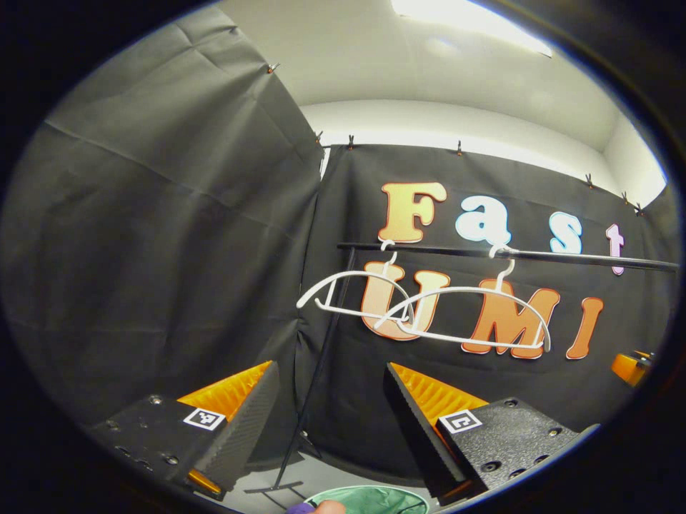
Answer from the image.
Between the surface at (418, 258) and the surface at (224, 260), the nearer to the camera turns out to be the surface at (224, 260).
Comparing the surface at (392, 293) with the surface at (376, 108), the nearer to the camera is the surface at (392, 293).
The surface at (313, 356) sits eight hundred ninety-five millimetres from the camera.
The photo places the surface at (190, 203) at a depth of four hundred forty-six millimetres.
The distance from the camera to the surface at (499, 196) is seven hundred fifty-three millimetres.
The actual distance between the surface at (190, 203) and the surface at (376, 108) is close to two thousand one hundred ninety-eight millimetres.
